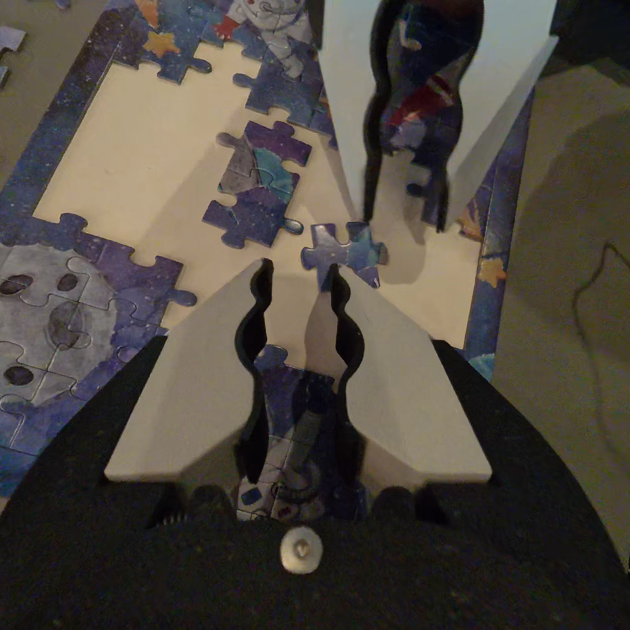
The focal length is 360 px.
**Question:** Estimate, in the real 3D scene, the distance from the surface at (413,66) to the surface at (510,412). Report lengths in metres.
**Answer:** roughly 0.185 metres

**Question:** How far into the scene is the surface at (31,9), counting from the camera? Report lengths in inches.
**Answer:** roughly 6.2 inches

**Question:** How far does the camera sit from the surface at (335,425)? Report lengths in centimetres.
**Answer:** roughly 14.5 centimetres

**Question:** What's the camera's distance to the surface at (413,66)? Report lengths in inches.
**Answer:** roughly 7.3 inches

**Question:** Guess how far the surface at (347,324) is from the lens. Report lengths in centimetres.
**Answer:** roughly 10.5 centimetres

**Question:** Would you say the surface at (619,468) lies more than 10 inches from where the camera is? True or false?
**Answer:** false

